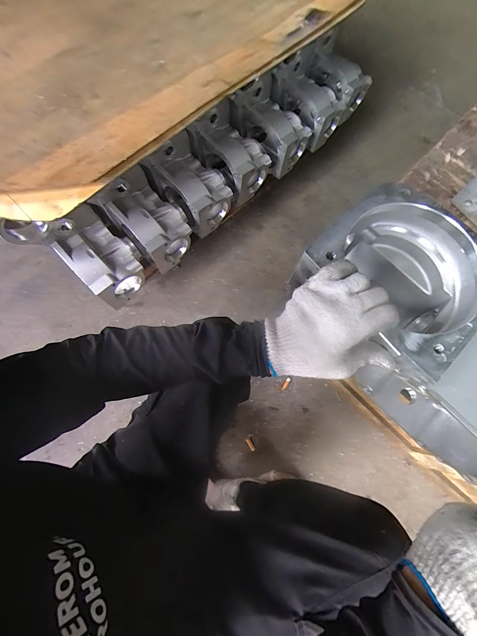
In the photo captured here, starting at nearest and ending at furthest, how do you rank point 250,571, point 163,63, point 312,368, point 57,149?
point 312,368 → point 250,571 → point 57,149 → point 163,63

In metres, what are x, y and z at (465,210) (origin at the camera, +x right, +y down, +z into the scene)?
(0.410, -0.195, 0.523)

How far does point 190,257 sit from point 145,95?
511 millimetres

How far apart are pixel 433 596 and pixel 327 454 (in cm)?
68.6

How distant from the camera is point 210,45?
597 mm

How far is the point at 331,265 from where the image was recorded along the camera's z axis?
297 mm

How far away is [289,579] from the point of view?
1.361 feet

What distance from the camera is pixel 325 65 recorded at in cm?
90.2

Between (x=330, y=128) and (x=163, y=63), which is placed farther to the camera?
(x=330, y=128)

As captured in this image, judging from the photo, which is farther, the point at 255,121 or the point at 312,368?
the point at 255,121

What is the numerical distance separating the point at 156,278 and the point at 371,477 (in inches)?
36.99

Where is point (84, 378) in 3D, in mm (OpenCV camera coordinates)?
(-168, 66, 315)

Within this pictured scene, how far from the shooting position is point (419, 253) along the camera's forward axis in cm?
38.9

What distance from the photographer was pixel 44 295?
991 millimetres

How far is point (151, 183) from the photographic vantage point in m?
0.768

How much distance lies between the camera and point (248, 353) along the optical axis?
31.4 cm

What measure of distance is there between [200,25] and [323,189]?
0.668 metres

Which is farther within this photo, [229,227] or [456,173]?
[229,227]

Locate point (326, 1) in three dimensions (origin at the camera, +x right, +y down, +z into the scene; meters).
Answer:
(0.190, -0.688, 0.628)

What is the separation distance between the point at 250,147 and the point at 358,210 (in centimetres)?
60.1

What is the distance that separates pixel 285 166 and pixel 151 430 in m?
0.820

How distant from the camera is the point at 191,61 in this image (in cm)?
59.5

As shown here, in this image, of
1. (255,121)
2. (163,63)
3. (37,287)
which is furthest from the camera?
(37,287)
